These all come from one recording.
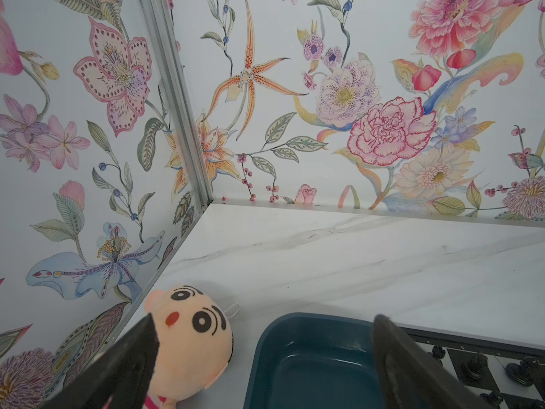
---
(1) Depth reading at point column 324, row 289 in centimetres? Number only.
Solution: 37.9
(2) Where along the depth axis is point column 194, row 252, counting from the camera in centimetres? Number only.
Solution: 46.4
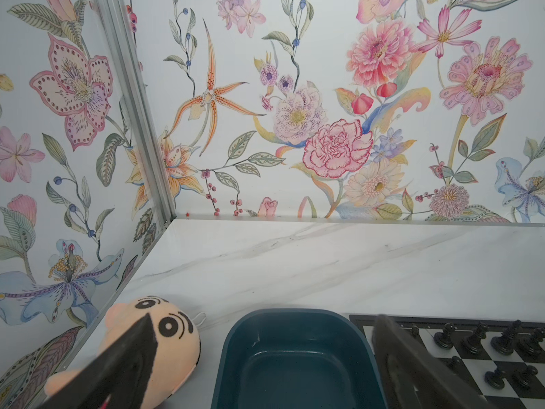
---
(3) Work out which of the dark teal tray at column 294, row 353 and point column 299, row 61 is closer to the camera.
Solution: dark teal tray at column 294, row 353
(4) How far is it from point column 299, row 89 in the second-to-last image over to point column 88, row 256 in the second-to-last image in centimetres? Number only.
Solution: 46.4
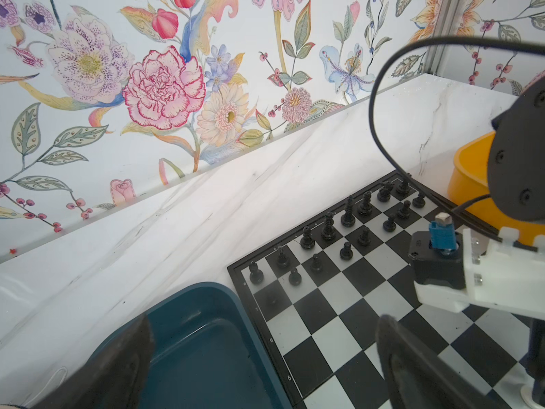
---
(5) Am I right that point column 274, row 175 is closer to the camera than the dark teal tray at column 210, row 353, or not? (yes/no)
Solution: no
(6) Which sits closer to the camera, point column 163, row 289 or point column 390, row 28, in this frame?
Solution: point column 163, row 289
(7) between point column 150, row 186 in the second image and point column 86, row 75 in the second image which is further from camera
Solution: point column 150, row 186 in the second image
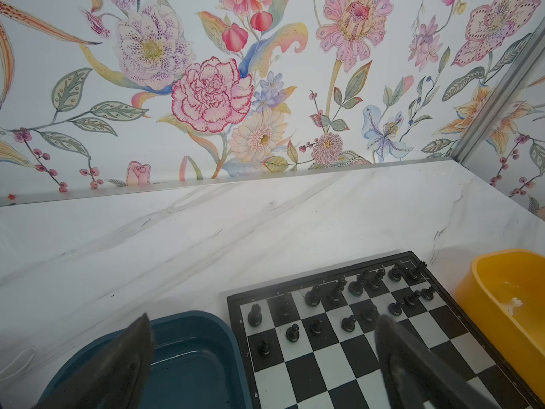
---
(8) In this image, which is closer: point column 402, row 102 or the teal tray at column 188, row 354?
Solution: teal tray at column 188, row 354
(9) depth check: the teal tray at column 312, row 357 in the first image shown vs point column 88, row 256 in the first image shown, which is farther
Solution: point column 88, row 256 in the first image shown
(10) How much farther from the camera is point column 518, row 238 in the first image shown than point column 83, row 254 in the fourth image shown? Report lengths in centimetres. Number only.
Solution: 9.6
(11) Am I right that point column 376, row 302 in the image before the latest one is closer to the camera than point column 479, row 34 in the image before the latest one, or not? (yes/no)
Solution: yes
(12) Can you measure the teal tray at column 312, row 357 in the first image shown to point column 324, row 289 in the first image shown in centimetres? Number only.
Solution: 10.4
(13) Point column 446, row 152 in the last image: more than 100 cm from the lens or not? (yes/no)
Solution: no
